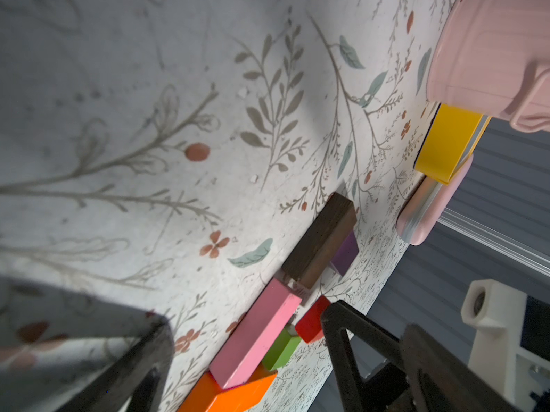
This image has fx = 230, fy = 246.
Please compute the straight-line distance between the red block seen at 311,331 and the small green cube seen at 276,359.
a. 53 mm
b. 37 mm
a
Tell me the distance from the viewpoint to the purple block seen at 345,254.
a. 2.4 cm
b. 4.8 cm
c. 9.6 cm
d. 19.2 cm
d
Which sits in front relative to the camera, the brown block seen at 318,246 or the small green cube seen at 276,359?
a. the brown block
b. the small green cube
a
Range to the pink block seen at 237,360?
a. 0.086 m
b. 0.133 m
b
